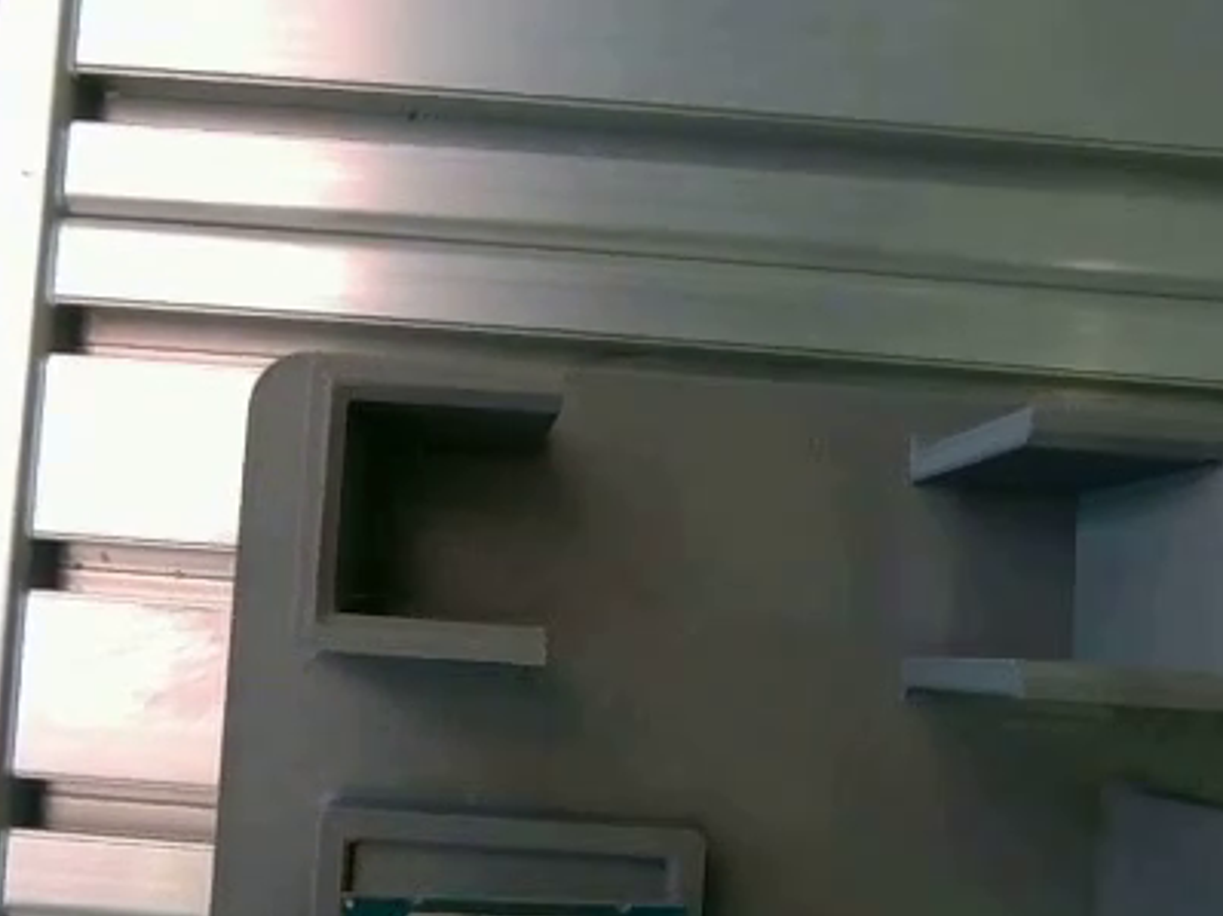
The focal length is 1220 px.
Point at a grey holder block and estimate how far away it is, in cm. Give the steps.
Position in the image: (1157, 605)
Endpoints: (1086, 703), (1094, 415)
Apparent size = sqrt((1094 - 1086)^2 + (703 - 415)^2) = 288 px
True size: about 3.8 cm
Depth = focal length * true size / apparent size = 1220 * 3.8 / 288 = 16.1 cm
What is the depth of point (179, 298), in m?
0.205
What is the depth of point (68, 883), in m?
0.201
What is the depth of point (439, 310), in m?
0.204
